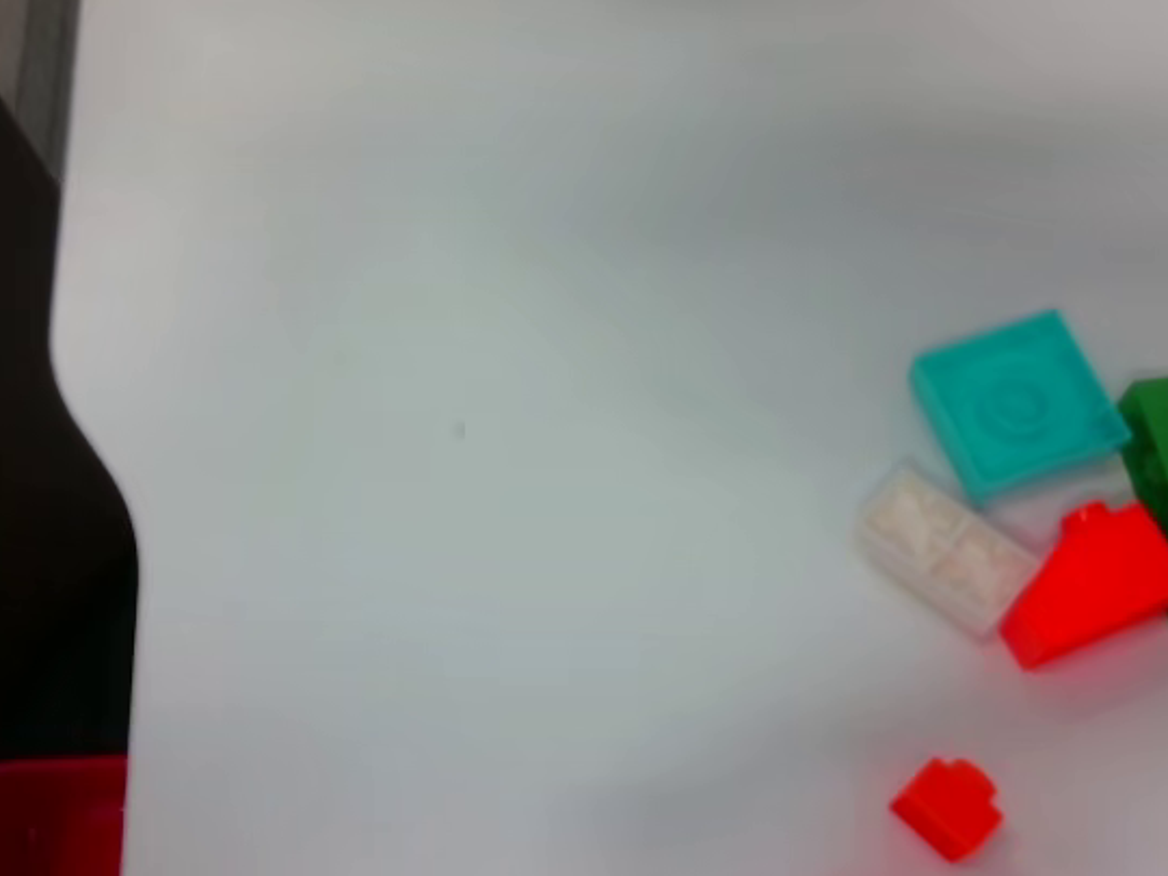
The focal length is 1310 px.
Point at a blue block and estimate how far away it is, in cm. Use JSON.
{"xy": [1015, 405], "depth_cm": 26.7}
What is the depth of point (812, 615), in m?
0.265
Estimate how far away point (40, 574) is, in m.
0.935
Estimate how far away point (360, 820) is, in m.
0.256
